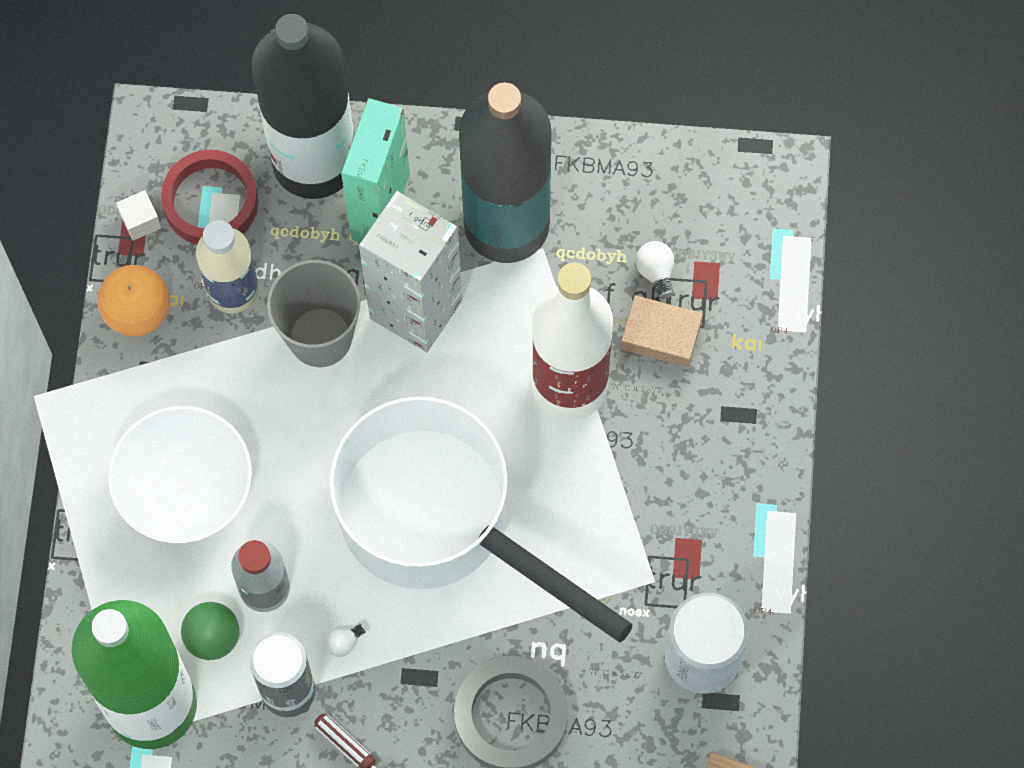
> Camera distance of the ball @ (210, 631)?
2.86m
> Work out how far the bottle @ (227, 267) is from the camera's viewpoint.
2.92m
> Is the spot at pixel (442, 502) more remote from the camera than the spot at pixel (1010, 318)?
no
